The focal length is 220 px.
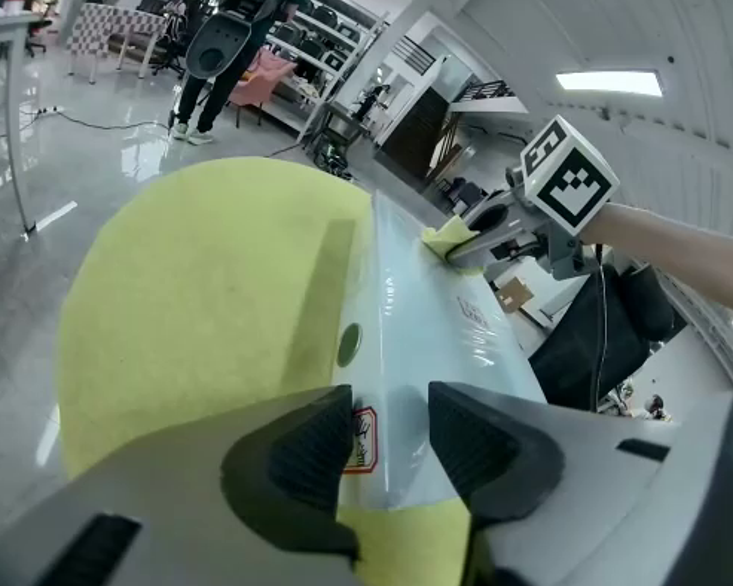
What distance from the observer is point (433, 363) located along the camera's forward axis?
12.0 centimetres

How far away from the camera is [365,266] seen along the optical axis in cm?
19.7

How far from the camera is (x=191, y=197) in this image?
16.0cm

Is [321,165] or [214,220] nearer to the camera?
[214,220]

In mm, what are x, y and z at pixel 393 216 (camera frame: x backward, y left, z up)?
(-261, -32, 93)

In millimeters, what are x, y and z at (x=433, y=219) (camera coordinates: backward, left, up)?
(-3701, -1172, 1300)

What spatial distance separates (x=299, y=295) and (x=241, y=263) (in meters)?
0.051

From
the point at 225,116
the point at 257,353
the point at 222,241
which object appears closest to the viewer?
the point at 257,353

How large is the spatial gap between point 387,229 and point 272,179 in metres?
0.163

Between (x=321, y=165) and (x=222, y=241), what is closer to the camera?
(x=222, y=241)

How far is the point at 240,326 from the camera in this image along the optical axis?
133 millimetres

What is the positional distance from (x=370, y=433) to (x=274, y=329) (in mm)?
89

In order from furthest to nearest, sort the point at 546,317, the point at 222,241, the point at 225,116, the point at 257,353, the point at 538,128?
the point at 546,317, the point at 538,128, the point at 225,116, the point at 222,241, the point at 257,353

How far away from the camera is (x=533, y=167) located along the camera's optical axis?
0.154 m

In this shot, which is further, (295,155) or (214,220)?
(295,155)

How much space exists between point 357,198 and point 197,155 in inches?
67.11

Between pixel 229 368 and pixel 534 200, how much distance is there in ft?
0.822

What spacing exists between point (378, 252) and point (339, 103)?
3429 mm

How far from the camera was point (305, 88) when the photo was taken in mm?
2064

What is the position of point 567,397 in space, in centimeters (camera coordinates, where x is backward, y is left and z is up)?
(-48.9, -58.5, -32.6)

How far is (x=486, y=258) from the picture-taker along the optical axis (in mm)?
227

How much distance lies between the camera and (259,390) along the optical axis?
0.118 metres

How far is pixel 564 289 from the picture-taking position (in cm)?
348.9
